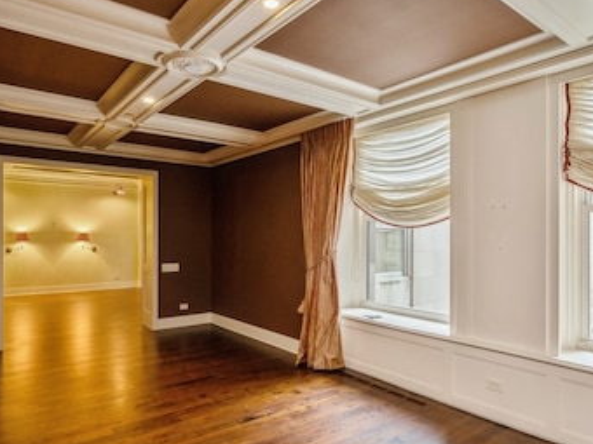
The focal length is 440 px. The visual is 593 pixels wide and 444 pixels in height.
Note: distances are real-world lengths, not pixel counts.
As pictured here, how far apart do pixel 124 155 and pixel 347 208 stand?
10.9 ft

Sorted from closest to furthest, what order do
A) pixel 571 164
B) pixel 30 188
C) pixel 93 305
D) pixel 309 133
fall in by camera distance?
pixel 571 164 < pixel 309 133 < pixel 93 305 < pixel 30 188

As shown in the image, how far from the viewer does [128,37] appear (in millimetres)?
2559

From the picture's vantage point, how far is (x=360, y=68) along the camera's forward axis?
3367 mm

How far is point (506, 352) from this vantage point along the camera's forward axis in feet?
10.5

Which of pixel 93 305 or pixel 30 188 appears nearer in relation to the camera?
pixel 93 305

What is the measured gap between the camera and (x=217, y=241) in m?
6.73

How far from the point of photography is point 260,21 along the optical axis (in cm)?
241

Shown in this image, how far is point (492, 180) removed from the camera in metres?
3.37

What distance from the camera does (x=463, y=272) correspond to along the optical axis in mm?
3528

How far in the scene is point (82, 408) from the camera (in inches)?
135

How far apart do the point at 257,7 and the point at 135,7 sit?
2.40 ft

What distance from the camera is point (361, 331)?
4.36 m

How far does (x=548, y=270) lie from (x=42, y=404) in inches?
156

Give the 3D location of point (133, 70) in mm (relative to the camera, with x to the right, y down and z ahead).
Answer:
(-1243, -1150, 3364)

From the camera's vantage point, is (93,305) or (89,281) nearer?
(93,305)

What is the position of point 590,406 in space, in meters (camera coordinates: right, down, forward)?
(1.85, 1.17, 2.77)

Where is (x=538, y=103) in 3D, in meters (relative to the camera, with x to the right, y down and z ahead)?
(1.69, -0.83, 3.14)

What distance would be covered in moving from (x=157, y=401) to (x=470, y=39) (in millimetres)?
3555

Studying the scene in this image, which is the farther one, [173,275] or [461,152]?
[173,275]

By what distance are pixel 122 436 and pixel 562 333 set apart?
3.09 meters

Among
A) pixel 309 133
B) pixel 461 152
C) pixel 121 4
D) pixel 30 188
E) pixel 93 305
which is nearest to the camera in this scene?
pixel 121 4

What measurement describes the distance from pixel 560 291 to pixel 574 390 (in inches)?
25.2
